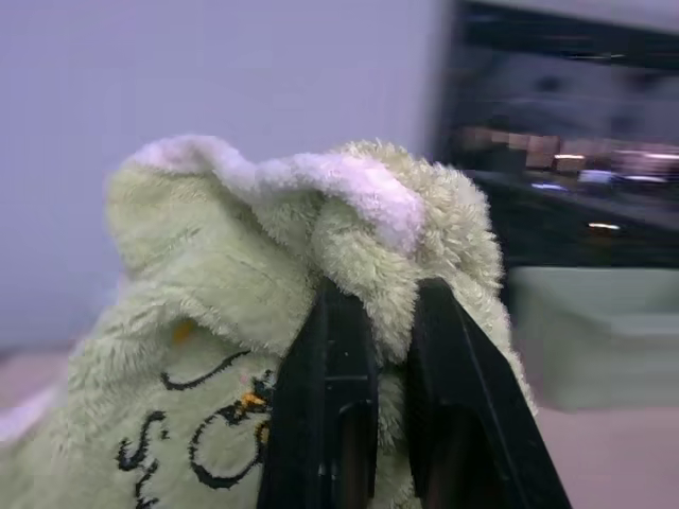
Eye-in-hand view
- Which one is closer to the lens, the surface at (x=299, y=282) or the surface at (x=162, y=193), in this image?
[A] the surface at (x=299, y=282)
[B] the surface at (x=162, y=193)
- A
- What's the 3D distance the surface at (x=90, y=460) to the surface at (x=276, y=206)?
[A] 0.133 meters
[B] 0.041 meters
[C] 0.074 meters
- C
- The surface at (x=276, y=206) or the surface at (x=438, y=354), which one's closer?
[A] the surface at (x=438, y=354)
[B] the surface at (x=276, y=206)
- A
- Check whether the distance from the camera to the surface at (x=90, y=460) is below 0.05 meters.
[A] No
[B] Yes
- A
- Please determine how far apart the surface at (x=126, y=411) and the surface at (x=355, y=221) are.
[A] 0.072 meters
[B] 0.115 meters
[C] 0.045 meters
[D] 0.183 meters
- A
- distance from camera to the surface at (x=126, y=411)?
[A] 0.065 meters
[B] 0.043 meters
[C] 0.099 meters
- C
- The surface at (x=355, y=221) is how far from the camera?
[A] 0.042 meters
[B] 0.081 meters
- B
